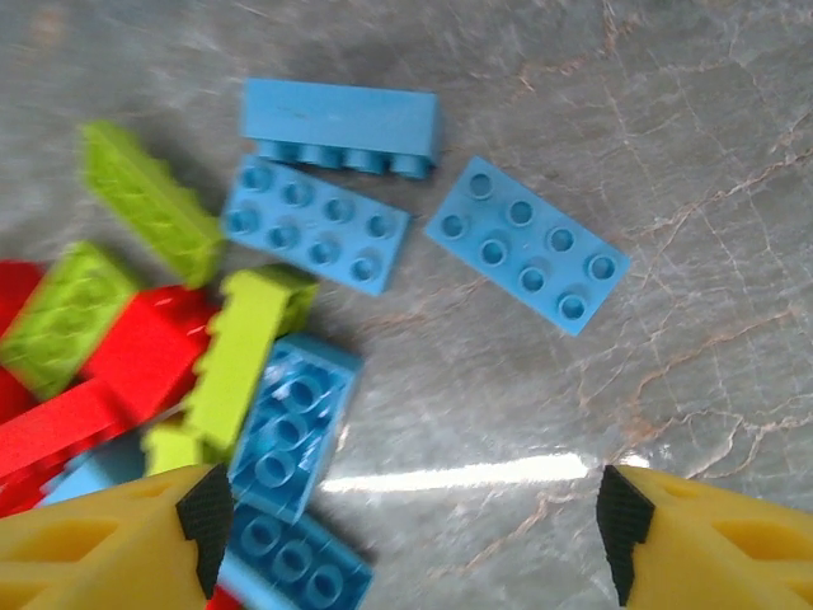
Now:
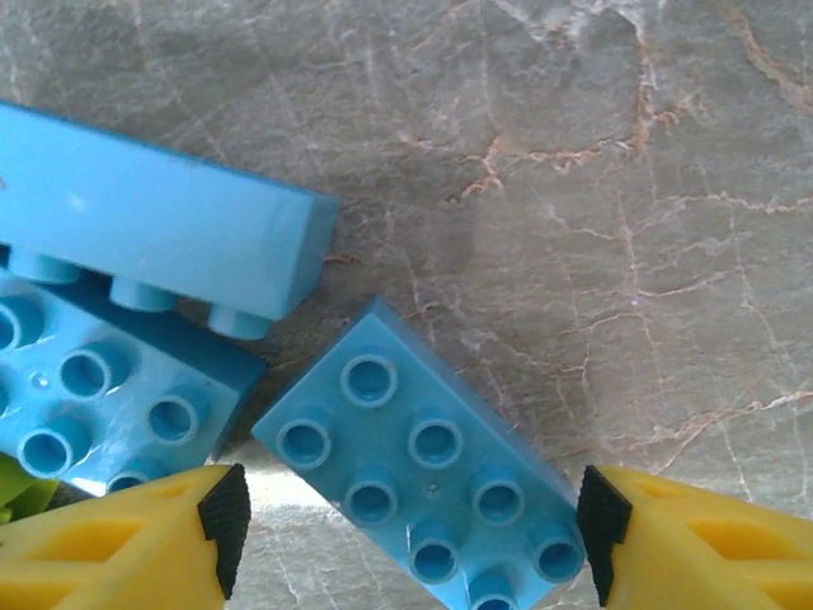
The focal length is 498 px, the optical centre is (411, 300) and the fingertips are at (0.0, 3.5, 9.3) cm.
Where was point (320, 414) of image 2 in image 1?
[459, 210]
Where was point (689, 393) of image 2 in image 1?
[673, 193]
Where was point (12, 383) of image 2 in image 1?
[299, 225]
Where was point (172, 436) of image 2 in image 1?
[379, 235]
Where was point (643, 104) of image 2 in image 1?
[608, 26]
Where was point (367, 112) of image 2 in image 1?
[453, 65]
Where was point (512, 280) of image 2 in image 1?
[548, 142]
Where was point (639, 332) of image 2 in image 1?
[632, 160]
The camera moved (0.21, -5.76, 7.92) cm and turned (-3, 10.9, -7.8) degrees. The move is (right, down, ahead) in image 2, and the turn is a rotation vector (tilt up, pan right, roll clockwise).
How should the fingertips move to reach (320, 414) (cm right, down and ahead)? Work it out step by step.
In image 1: (459, 210)
Lens distortion: small
With the camera's turn undone = (459, 210) rotated by (3, -10.9, 7.8) degrees = (378, 184)
Shift in y = 184 - 414 = -230 px
Pixels from centre = 184 - 300 = -116 px
Depth = (focal length · move down - pixels from centre · move ahead) / shift = (498 · (-5.76) - (-116) · 7.92) / (-230) = (-2868.48 - (-918.72)) / (-230) = -1949.76 / (-230) = 8.5 cm
Right of the camera = (x - centre x) · depth / focal length = (320 - 411) · 8.5 / 498 = -1.6 cm
Down from the camera = (y - centre y) · depth / focal length = (414 - 300) · 8.5 / 498 = 1.9 cm
From the fingertips = (right, down, depth) - fingertips = (-1.6, 1.9, 8.5) - (0.0, 3.5, 9.3) = (-1.6, -1.6, -0.8) cm
Would the fingertips close on that exact spot? maybe
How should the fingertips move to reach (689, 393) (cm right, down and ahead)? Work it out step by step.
In image 1: (673, 193)
Lens distortion: small
With the camera's turn undone = (673, 193) rotated by (3, -10.9, 7.8) degrees = (577, 203)
Shift in y = 203 - 393 = -190 px
Pixels from centre = 203 - 300 = -97 px
Depth = (focal length · move down - pixels from centre · move ahead) / shift = (498 · (-5.76) - (-97) · 7.92) / (-190) = (-2868.48 - (-768.24)) / (-190) = -2100.24 / (-190) = 11.1 cm
Right of the camera = (x - centre x) · depth / focal length = (689 - 411) · 11.1 / 498 = 6.2 cm
Down from the camera = (y - centre y) · depth / focal length = (393 - 300) · 11.1 / 498 = 2.1 cm
From the fingertips = (right, down, depth) - fingertips = (6.2, 2.1, 11.1) - (0.0, 3.5, 9.3) = (6.2, -1.4, 1.8) cm
Would the fingertips close on that exact spot? no
